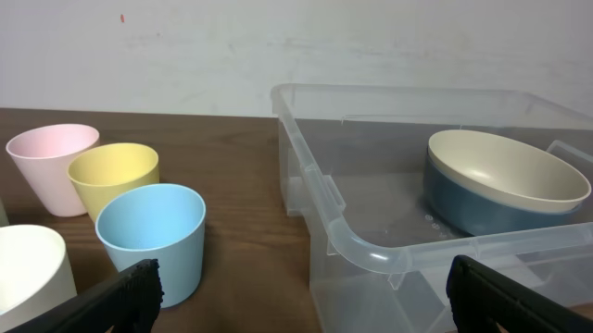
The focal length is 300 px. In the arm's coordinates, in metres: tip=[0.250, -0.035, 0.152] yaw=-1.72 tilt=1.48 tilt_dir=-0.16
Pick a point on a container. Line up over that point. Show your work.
Container: at (357, 129)
Where the gripper would land: below the image
Error right in the image ~ 0.091 m
Error up in the image ~ 0.319 m
Image right, in the arm's axes = (cos(yaw), sin(yaw)) = (cos(-1.72), sin(-1.72)) = (-0.149, -0.989)
Image up, in the arm's axes = (-sin(yaw), cos(yaw)) = (0.989, -0.149)
Move = error right * image right + error up * image up = 0.091 * (-0.149, -0.989) + 0.319 * (0.989, -0.149) = (0.302, -0.138) m
New position = tip + move = (0.250, -0.035) + (0.302, -0.138) = (0.552, -0.173) m
Distance to move = sqrt(0.302**2 + (-0.138)**2) = 0.332 m
Lined up to begin with (within 0.02 m)? 0.332 >= 0.02, so no
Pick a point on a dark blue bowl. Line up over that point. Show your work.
Dark blue bowl: at (480, 216)
Where the gripper would land: below the image
Error right in the image ~ 0.221 m
Error up in the image ~ 0.197 m
Image right, in the arm's axes = (cos(yaw), sin(yaw)) = (cos(-1.72), sin(-1.72)) = (-0.149, -0.989)
Image up, in the arm's axes = (-sin(yaw), cos(yaw)) = (0.989, -0.149)
Move = error right * image right + error up * image up = 0.221 * (-0.149, -0.989) + 0.197 * (0.989, -0.149) = (0.162, -0.248) m
New position = tip + move = (0.250, -0.035) + (0.162, -0.248) = (0.412, -0.283) m
Distance to move = sqrt(0.162**2 + (-0.248)**2) = 0.296 m
Lined up to begin with (within 0.02 m)? 0.296 >= 0.02, so no
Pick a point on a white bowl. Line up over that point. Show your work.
White bowl: at (501, 167)
Where the gripper would land: below the image
Error right in the image ~ 0.296 m
Error up in the image ~ 0.292 m
Image right, in the arm's axes = (cos(yaw), sin(yaw)) = (cos(-1.72), sin(-1.72)) = (-0.149, -0.989)
Image up, in the arm's axes = (-sin(yaw), cos(yaw)) = (0.989, -0.149)
Move = error right * image right + error up * image up = 0.296 * (-0.149, -0.989) + 0.292 * (0.989, -0.149) = (0.245, -0.336) m
New position = tip + move = (0.250, -0.035) + (0.245, -0.336) = (0.495, -0.371) m
Distance to move = sqrt(0.245**2 + (-0.336)**2) = 0.416 m
Lined up to begin with (within 0.02 m)? 0.416 >= 0.02, so no
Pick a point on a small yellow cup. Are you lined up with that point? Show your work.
Small yellow cup: at (114, 167)
Where the gripper would land: below the image
Error right in the image ~ -0.182 m
Error up in the image ~ 0.202 m
Image right, in the arm's axes = (cos(yaw), sin(yaw)) = (cos(-1.72), sin(-1.72)) = (-0.149, -0.989)
Image up, in the arm's axes = (-sin(yaw), cos(yaw)) = (0.989, -0.149)
Move = error right * image right + error up * image up = -0.182 * (-0.149, -0.989) + 0.202 * (0.989, -0.149) = (0.227, 0.150) m
New position = tip + move = (0.250, -0.035) + (0.227, 0.150) = (0.477, 0.115) m
Distance to move = sqrt(0.227**2 + 0.150**2) = 0.272 m
Lined up (within 0.02 m)? 0.272 >= 0.02, so no
